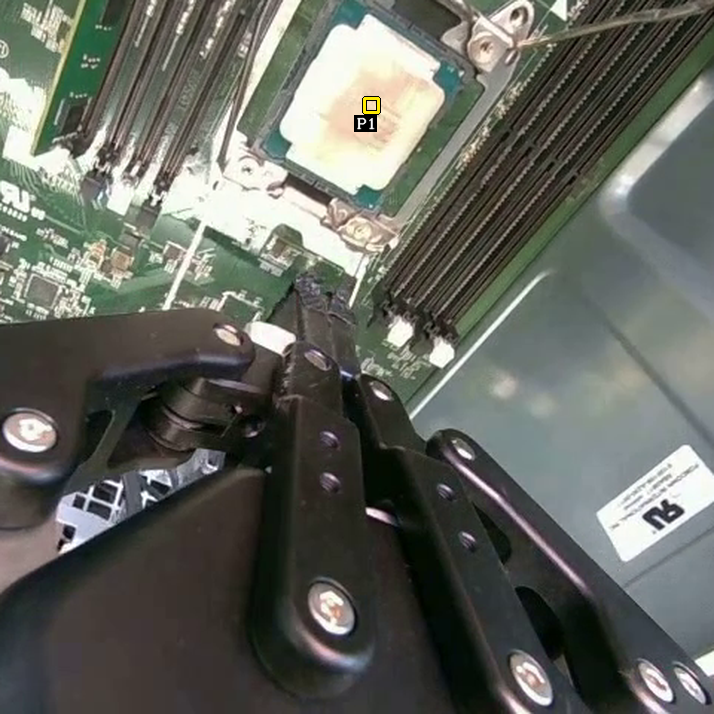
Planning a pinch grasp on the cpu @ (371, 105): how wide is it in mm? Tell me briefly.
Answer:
It measures about 44 mm.
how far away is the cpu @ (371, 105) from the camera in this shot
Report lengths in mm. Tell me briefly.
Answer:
189 mm or so.
